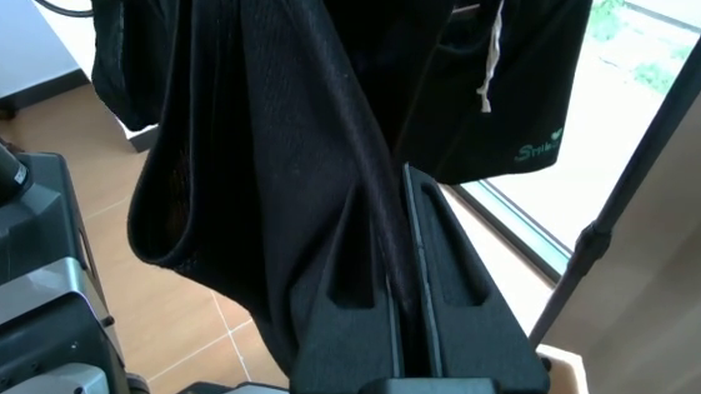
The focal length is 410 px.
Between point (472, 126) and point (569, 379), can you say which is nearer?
point (472, 126)

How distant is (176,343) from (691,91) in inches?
54.65

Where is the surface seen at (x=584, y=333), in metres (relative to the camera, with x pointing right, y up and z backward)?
(0.611, -0.357, -1.027)

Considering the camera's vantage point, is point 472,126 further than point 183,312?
No

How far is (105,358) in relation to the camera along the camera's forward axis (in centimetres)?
39.8

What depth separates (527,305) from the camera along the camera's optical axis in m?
1.260

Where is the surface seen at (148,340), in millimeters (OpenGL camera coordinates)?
(-650, -461, -1296)

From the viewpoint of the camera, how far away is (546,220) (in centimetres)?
139.6

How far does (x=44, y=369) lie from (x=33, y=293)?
0.080 metres

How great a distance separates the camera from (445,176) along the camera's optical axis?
74.9cm

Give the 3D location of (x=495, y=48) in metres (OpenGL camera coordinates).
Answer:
(0.192, 0.197, -0.526)

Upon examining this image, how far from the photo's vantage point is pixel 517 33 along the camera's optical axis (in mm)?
551

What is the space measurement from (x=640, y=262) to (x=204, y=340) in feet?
3.932

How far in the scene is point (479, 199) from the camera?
4.954 feet

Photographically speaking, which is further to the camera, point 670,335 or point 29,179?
point 670,335

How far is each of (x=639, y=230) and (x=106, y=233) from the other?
1.736 m

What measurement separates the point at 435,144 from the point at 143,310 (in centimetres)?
119.0

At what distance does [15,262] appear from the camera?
445 millimetres

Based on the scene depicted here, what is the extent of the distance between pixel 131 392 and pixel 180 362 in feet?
2.949

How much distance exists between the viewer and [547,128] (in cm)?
71.4

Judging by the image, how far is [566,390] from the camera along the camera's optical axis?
1.075 metres

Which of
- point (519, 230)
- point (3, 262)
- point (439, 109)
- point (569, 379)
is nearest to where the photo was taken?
point (3, 262)

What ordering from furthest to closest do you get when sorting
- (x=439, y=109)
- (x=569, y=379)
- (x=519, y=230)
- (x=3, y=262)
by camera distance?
(x=519, y=230), (x=569, y=379), (x=439, y=109), (x=3, y=262)
